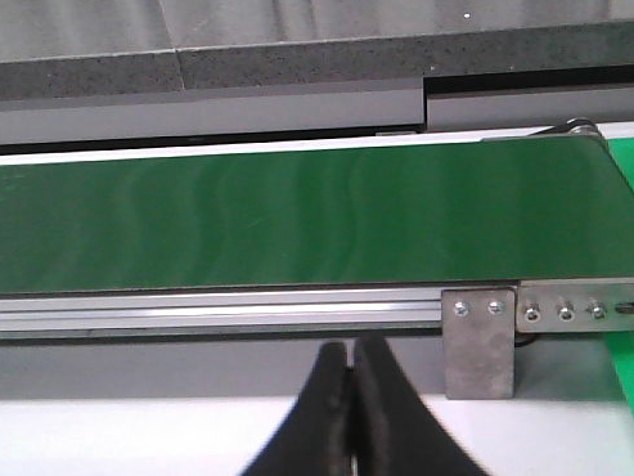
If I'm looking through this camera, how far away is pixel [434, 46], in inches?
20.7

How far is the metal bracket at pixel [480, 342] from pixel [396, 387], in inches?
8.4

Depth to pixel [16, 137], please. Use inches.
25.0

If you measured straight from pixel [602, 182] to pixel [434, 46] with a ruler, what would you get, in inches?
9.2

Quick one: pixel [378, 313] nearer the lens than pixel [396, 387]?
Nope.

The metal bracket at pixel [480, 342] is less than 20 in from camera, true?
Yep.

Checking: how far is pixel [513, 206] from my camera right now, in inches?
13.0

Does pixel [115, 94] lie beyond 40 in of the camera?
Nope.

